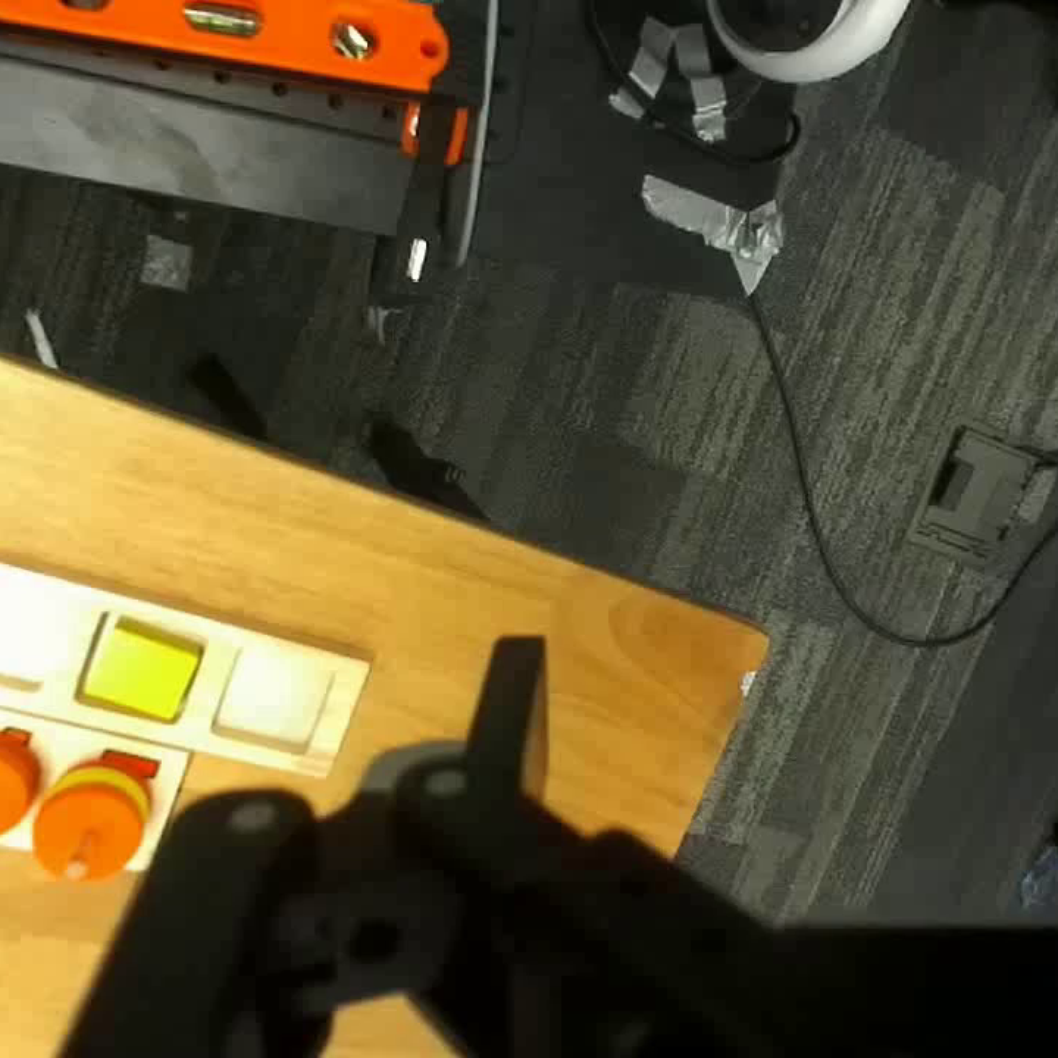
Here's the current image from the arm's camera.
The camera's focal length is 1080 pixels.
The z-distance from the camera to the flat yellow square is 16.0 inches.
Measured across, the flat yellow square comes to 1.5 inches.
